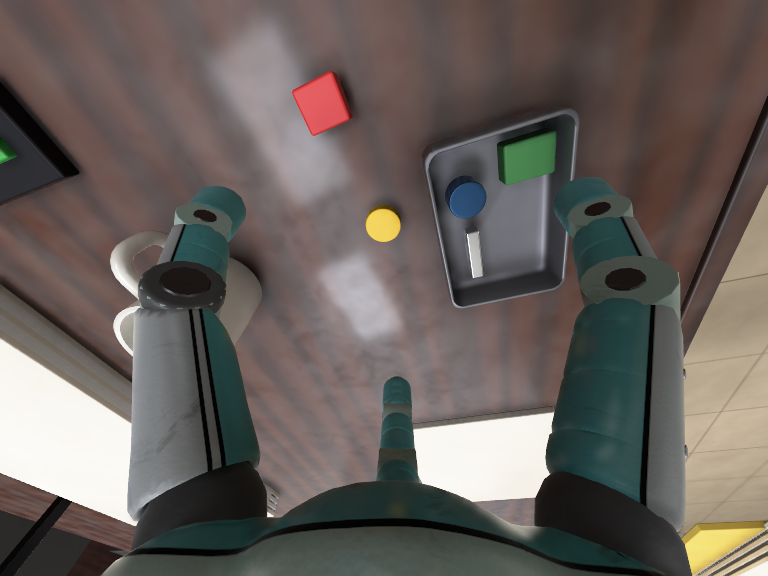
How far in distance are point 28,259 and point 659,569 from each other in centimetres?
43.5

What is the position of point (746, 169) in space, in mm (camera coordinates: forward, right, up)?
(190, 253, 83)

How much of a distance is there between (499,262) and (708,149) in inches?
5.93

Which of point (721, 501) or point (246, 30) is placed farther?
point (721, 501)

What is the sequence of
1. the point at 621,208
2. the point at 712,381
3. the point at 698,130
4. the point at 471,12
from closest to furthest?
the point at 621,208
the point at 471,12
the point at 698,130
the point at 712,381

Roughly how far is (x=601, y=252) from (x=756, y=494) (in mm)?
4301

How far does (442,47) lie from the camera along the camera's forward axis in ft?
0.527

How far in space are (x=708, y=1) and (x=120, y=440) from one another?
69.3 cm

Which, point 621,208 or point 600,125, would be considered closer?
point 621,208

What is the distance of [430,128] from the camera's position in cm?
18.5

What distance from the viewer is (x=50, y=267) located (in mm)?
260

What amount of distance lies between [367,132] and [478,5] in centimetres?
8.8

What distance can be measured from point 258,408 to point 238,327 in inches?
9.04

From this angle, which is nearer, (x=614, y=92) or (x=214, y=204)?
(x=214, y=204)

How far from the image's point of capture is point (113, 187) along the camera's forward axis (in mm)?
214

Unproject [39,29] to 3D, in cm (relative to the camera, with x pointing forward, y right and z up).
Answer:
(16.2, -20.5, 15.4)

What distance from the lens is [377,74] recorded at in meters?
0.169

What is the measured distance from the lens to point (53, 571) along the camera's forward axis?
1.156 m

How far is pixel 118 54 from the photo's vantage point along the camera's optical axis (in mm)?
167

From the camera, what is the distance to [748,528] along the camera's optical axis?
22.70 inches

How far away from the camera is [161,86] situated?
0.176 meters

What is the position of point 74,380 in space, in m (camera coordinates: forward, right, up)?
(0.308, -0.350, -0.105)

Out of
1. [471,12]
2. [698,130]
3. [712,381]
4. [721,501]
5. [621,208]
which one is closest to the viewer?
[621,208]
